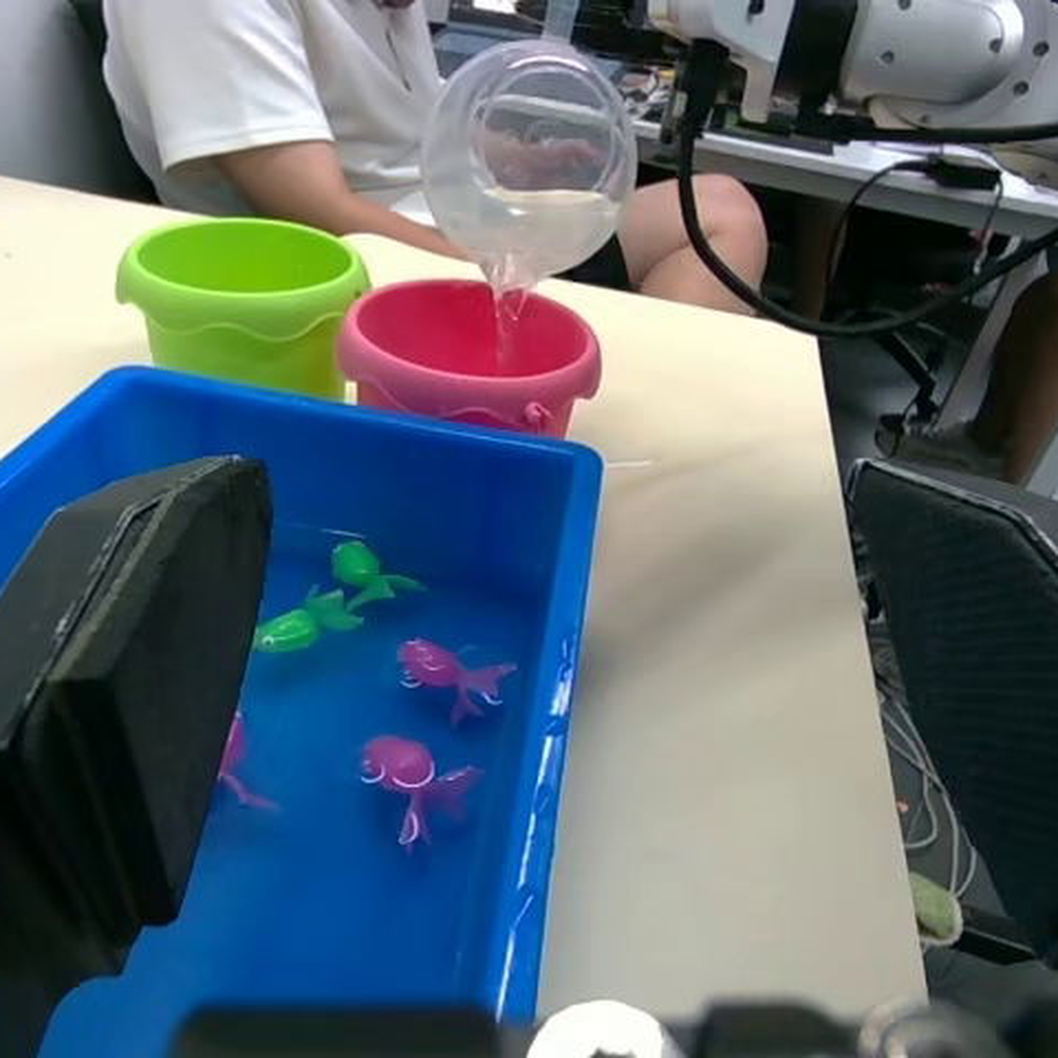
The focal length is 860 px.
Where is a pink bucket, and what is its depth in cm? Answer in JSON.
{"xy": [470, 353], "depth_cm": 41.2}
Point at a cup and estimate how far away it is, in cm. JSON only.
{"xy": [530, 146], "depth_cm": 33.4}
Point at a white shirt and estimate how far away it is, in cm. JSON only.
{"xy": [305, 87], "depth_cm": 80.2}
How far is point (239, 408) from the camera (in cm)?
32.2
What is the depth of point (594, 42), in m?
0.344
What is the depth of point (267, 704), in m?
0.283
